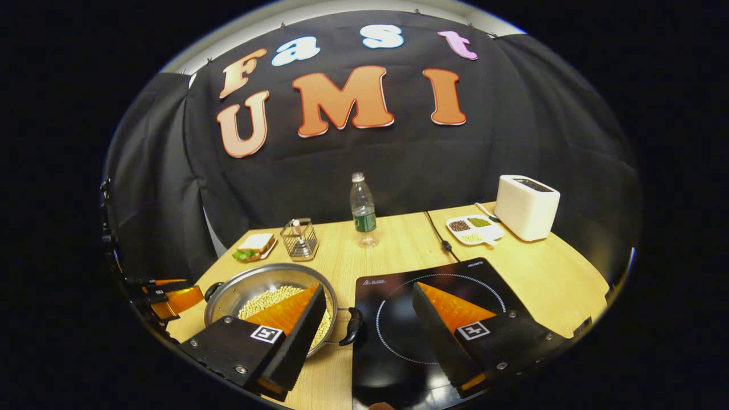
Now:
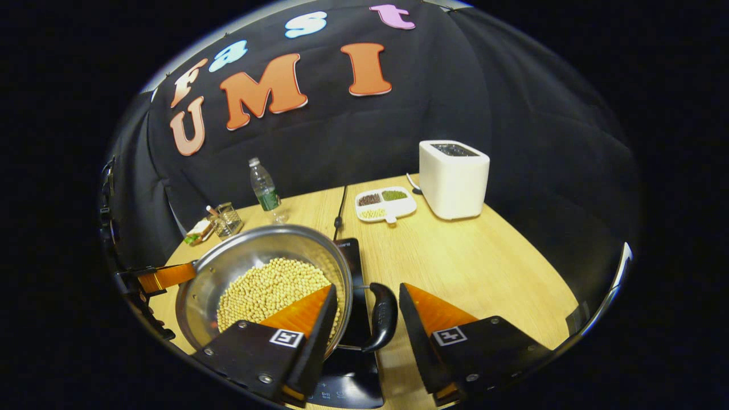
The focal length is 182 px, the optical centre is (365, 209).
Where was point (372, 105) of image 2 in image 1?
[449, 134]
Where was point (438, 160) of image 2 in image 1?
[531, 194]
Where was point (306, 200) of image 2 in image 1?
[388, 222]
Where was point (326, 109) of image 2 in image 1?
[408, 132]
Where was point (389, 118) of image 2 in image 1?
[463, 149]
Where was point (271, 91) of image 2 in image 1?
[356, 102]
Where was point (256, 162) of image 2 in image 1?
[361, 177]
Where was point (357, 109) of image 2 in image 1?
[436, 136]
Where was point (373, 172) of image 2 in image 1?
[445, 199]
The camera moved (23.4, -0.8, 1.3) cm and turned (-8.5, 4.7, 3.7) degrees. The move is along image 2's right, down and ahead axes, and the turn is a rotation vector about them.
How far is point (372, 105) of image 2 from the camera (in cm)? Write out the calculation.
Same point in image 1: (449, 134)
Lens distortion: too large to triangulate
Depth by eye ≈ 54.9 cm
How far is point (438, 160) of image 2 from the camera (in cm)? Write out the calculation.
Same point in image 1: (531, 194)
Lens distortion: too large to triangulate
Depth by eye ≈ 30.9 cm
